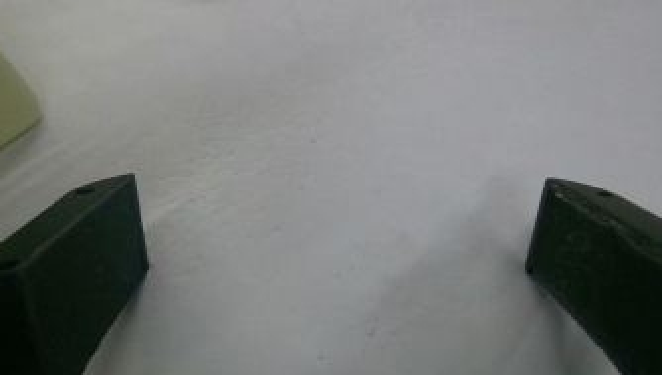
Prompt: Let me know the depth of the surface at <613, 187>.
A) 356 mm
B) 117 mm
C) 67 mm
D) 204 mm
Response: B

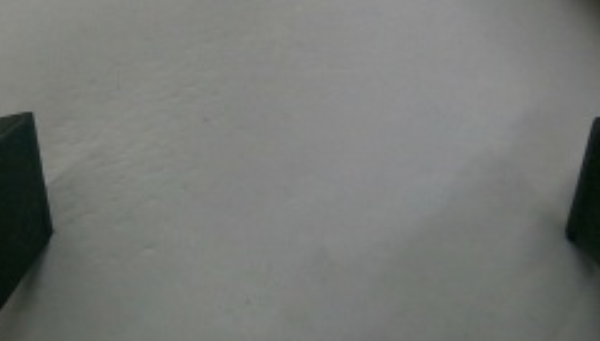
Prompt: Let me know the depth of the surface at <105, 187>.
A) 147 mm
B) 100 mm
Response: B

